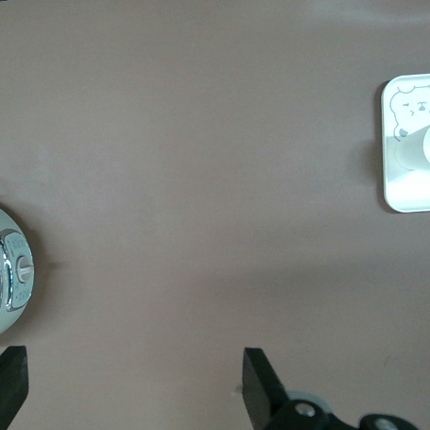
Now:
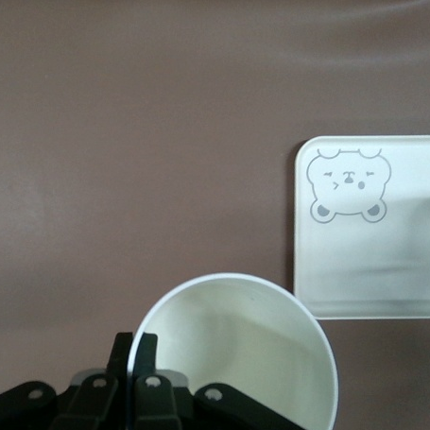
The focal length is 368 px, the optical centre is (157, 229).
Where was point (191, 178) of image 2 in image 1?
[304, 114]
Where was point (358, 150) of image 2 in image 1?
[428, 85]
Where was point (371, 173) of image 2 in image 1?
out of view
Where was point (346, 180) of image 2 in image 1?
[420, 109]
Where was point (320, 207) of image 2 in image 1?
[401, 130]
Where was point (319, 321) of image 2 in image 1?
[403, 215]
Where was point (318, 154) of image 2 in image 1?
[398, 90]
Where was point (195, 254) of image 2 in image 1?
[309, 170]
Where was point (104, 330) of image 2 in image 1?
[244, 231]
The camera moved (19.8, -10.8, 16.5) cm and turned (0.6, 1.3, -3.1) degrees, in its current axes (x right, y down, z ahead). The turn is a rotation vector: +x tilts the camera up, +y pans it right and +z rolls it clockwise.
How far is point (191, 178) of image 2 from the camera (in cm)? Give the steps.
Same point in image 1: (304, 114)
Lens distortion: small
Without the rotation = (304, 114) rotated by (-0.6, -1.3, 3.1) degrees = (300, 127)
Shift in x = 300 - 191 = 109 px
Pixels from centre = 300 - 157 = 143 px
Depth = (focal length * move right - pixels from centre * move ahead) / shift = (368 * 19.8 - 143 * 16.5) / 109 = (7286.4 - 2359.5) / 109 = 4926.9 / 109 = 45.2 cm
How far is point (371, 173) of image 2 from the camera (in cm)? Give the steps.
Same point in image 1: out of view, so can't triangulate
Depth: about 44.2 cm
